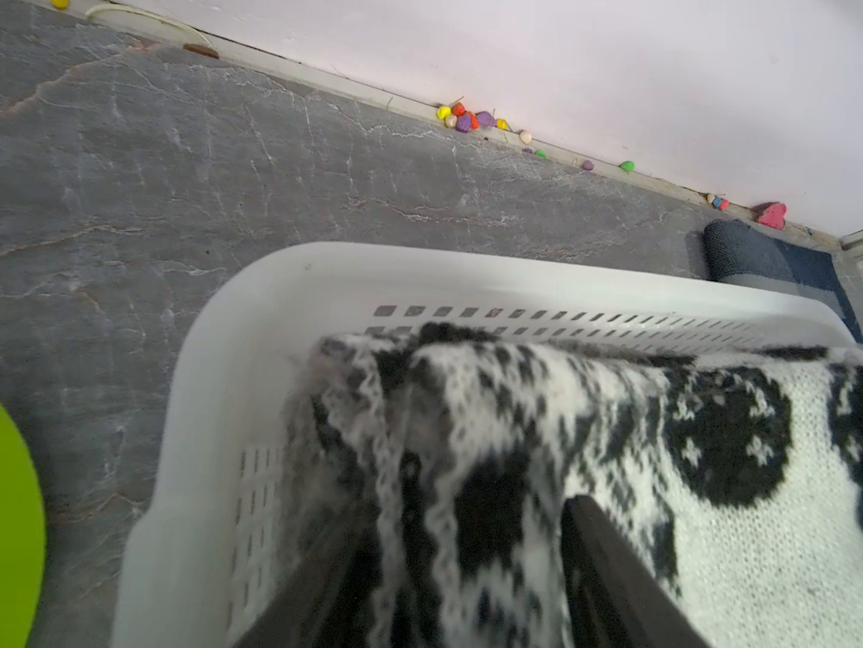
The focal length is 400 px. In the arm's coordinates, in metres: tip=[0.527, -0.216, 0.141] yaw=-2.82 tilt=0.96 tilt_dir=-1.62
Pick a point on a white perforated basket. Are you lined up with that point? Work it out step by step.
White perforated basket: at (196, 584)
Going straight down, the gripper lands at: (348, 495)
Offset right in the image ~ -0.053 m
Offset up in the image ~ -0.011 m
Image right, in the arm's axes = (cos(yaw), sin(yaw)) = (cos(-2.82), sin(-2.82)) = (-0.949, -0.316)
Image up, in the arm's axes = (-sin(yaw), cos(yaw)) = (0.316, -0.949)
Move = offset right * image right + offset up * image up = -0.053 * (-0.949, -0.316) + (-0.011) * (0.316, -0.949) = (0.047, 0.027) m
Target = tip + move = (0.527, -0.216) + (0.047, 0.027) = (0.574, -0.189) m
Length of the move = sqrt(0.047**2 + 0.027**2) = 0.054 m
Lined up (within 0.02 m)? 0.054 >= 0.02, so no
